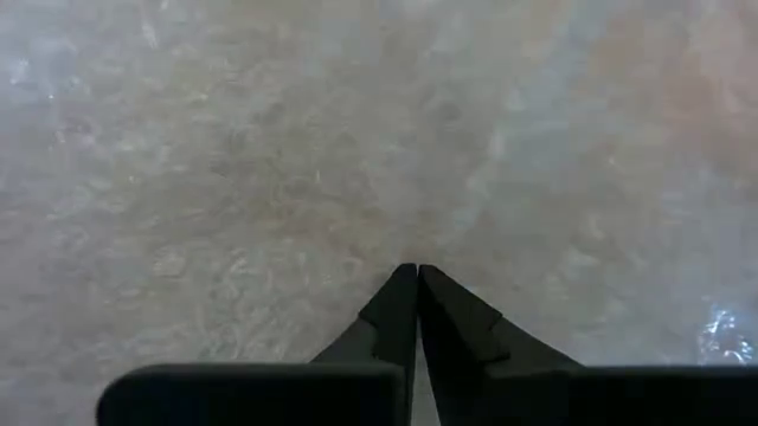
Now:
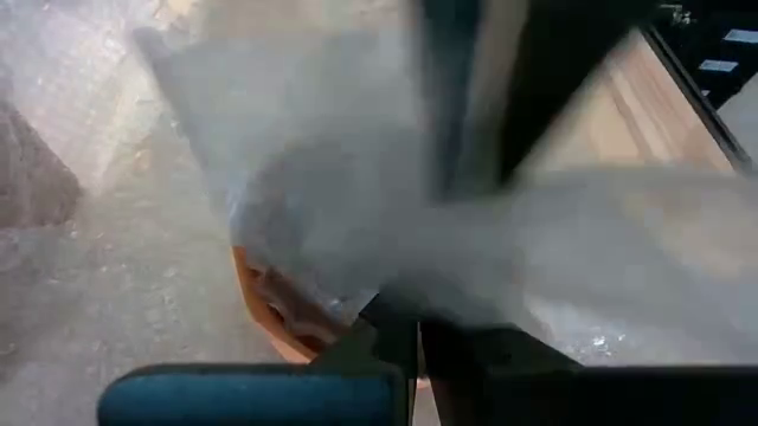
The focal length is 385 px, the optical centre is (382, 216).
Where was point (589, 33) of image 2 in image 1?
moved
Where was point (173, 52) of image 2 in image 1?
out of view
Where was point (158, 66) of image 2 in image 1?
out of view
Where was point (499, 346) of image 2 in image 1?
on the gripper
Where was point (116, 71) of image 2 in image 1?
out of view
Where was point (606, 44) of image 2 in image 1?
moved
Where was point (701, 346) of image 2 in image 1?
out of view
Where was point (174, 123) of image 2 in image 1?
out of view
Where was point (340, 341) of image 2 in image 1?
on the gripper
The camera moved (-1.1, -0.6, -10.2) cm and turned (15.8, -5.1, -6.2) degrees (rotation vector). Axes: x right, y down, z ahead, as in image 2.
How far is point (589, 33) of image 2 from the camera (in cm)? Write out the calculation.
Same point in image 1: it moved, so can't triangulate
Depth ≈ 7.9 cm
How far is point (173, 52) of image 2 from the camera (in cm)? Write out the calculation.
Same point in image 1: out of view, so can't triangulate
Depth ≈ 31.5 cm
